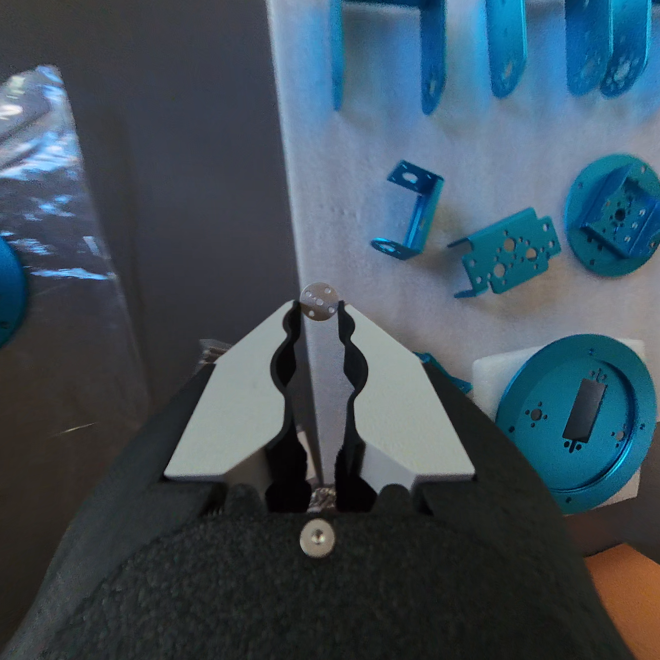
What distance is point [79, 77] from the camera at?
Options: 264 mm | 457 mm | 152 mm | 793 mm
152 mm

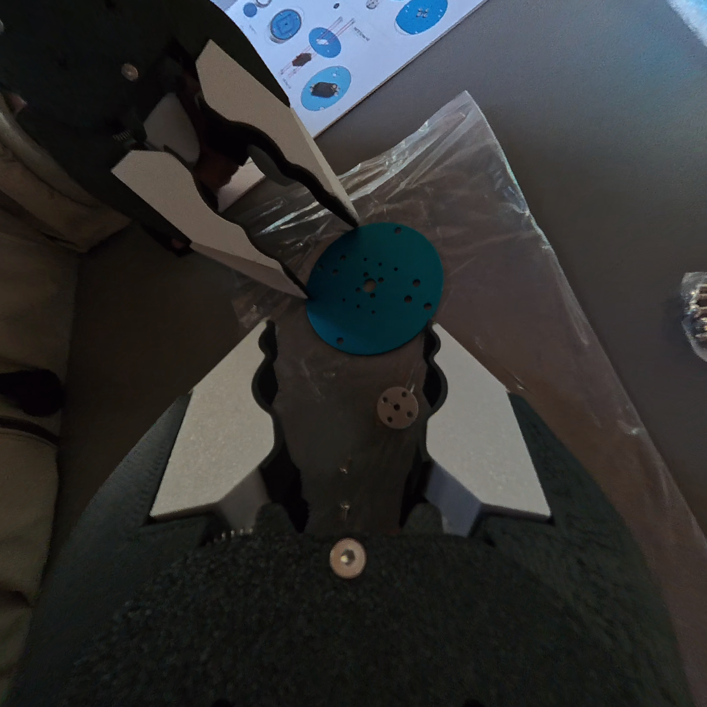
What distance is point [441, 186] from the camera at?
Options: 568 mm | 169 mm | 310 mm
169 mm

